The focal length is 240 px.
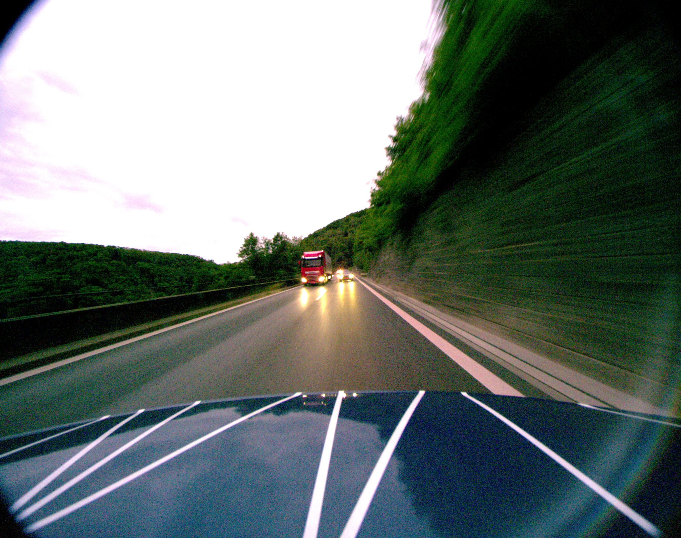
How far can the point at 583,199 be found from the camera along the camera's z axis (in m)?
3.59

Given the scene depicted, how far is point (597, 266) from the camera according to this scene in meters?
3.16

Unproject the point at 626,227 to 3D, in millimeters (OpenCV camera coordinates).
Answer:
(3501, -546, 2945)

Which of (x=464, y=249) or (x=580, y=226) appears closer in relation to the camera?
(x=580, y=226)

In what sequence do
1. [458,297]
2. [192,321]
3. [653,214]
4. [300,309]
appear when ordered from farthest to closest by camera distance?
[300,309]
[192,321]
[458,297]
[653,214]

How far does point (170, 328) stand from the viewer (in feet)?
24.7

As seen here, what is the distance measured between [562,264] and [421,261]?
24.1ft

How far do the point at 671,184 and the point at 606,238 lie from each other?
76 cm

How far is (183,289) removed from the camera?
9.57 m

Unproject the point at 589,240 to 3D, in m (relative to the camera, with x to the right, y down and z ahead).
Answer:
(3.48, -0.44, 3.37)

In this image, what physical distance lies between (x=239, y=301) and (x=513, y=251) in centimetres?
1313

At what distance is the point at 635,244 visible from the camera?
279 centimetres

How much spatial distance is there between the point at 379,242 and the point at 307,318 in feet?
67.7

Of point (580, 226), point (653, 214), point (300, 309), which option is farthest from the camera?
point (300, 309)

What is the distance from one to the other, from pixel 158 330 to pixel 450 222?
9.96 meters

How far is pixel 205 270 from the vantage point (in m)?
75.3

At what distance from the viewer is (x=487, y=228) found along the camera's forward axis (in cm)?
595

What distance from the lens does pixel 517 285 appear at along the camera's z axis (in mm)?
4538

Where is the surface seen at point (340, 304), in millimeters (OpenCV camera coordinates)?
(-87, 1516, 11157)

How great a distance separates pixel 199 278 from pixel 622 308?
86.7 meters

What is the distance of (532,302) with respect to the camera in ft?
13.3

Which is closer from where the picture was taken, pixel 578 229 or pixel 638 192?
pixel 638 192

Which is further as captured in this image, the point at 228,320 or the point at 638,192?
the point at 228,320
